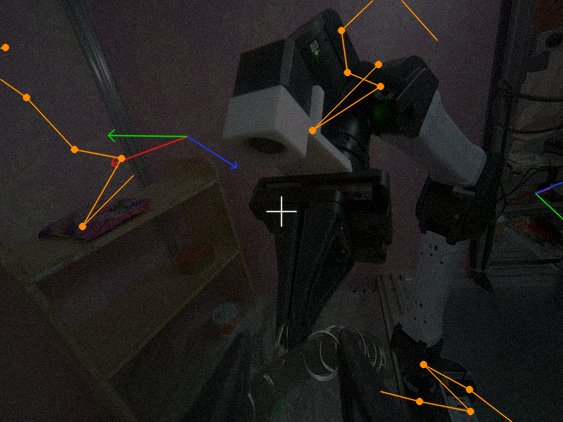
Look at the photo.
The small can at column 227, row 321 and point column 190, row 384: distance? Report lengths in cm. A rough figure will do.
About 16 cm.

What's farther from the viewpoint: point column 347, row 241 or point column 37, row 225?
Point column 37, row 225.

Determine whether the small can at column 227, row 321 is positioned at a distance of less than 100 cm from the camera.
Yes.

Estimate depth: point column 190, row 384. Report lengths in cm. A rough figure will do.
About 63 cm.

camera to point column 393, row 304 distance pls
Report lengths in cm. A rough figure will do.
About 69 cm.

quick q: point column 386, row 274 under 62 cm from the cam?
No.

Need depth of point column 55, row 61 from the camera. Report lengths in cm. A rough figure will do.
About 60 cm.

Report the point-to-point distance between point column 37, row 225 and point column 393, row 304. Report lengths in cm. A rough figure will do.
About 91 cm.

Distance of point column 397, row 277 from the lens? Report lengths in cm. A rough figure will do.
About 77 cm.

